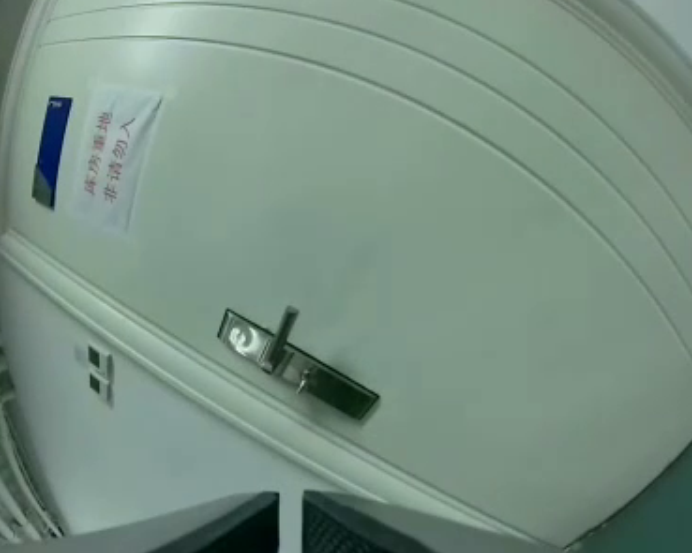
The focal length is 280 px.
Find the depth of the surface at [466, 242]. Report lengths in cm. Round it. Approx. 41 cm.
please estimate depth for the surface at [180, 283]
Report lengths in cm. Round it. Approx. 48 cm.
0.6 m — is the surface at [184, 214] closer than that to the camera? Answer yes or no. Yes.
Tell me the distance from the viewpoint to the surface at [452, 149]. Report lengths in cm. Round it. Approx. 39 cm.
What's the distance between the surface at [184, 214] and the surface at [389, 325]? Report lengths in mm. Approx. 396 mm.
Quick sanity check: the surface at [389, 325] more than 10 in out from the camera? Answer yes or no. Yes.
